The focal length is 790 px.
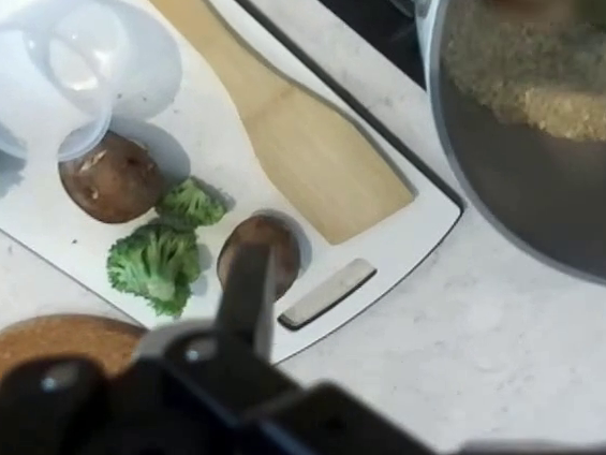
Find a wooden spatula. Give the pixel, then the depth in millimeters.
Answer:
[323,164], 443 millimeters

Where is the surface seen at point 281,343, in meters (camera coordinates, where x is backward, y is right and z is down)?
(-0.542, -0.014, 0.079)

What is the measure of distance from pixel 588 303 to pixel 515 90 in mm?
224

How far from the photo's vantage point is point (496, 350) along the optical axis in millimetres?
549

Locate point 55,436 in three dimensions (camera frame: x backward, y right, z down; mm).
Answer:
(-98, -30, 25)

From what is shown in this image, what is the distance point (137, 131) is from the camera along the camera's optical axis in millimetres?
441

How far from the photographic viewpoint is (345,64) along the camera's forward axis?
0.424 m

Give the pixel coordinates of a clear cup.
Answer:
[72,62]

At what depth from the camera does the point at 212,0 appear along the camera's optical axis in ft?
1.299

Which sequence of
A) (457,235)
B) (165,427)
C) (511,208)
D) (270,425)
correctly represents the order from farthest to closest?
(457,235)
(511,208)
(165,427)
(270,425)

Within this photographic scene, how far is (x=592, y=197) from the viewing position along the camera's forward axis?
0.342 m

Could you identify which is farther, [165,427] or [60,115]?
[60,115]

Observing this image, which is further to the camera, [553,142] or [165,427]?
[553,142]

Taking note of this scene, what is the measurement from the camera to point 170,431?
0.381 feet

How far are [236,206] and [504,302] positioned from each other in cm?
19.2

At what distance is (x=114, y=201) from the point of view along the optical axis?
0.409 m

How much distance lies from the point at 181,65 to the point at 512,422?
1.199 feet

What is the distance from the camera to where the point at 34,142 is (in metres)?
0.444

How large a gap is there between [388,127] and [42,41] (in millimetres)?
192
